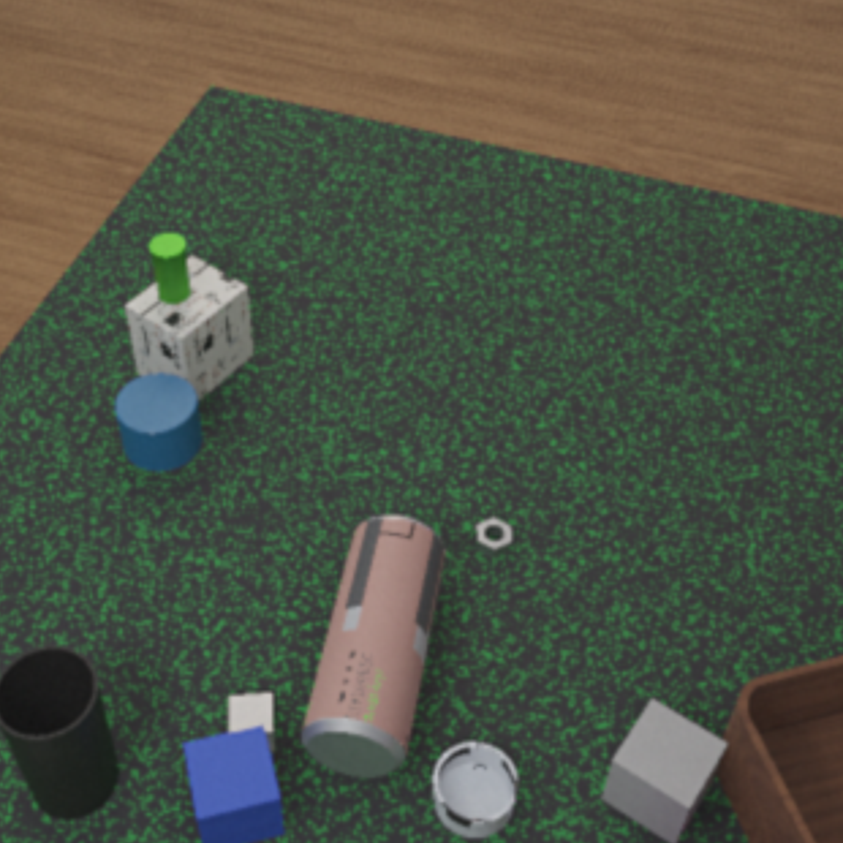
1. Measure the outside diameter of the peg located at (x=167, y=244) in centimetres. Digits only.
2
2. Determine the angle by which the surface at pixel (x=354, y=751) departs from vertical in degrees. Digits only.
0
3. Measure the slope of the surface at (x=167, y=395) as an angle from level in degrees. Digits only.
0
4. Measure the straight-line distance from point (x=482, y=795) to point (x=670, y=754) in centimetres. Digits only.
10
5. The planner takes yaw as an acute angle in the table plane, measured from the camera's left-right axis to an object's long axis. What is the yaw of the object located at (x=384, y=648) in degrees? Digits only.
80
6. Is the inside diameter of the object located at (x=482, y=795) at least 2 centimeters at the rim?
Yep.
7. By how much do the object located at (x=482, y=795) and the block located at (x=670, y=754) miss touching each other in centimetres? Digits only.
4
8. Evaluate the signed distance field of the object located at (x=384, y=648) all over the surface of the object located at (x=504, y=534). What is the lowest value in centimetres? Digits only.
3
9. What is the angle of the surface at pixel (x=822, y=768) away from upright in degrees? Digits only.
90
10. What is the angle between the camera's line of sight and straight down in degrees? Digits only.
42
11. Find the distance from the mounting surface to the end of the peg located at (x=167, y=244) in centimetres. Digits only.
4
